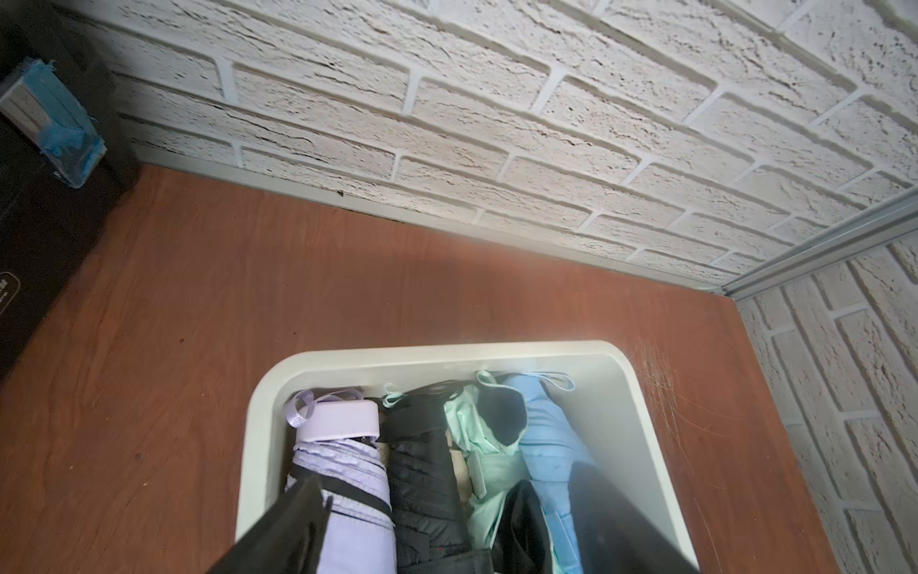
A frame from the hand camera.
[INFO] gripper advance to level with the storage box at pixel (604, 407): 15.8 centimetres.
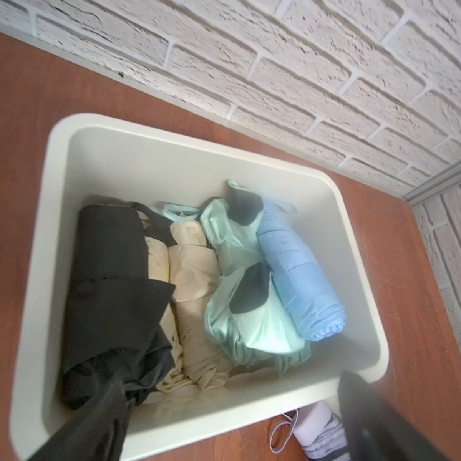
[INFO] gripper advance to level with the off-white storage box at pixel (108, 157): 16.3 centimetres.
